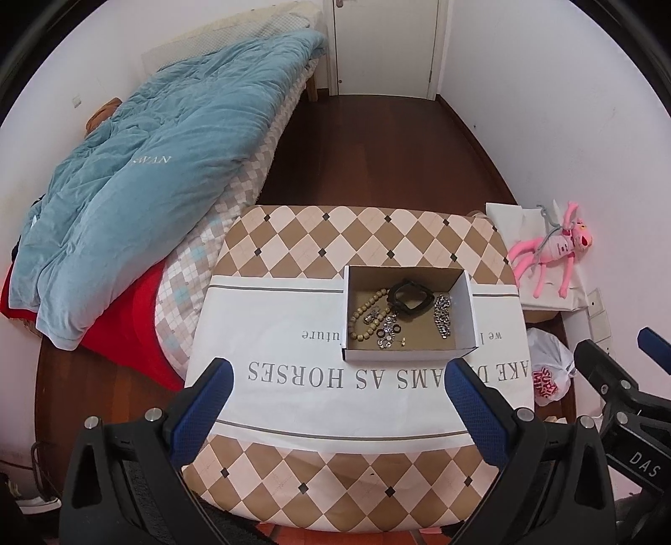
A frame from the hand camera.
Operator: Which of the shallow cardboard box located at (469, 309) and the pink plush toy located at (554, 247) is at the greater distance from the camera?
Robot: The pink plush toy
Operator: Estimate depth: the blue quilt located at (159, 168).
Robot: Roughly 363 millimetres
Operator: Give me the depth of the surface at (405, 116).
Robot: Roughly 1543 millimetres
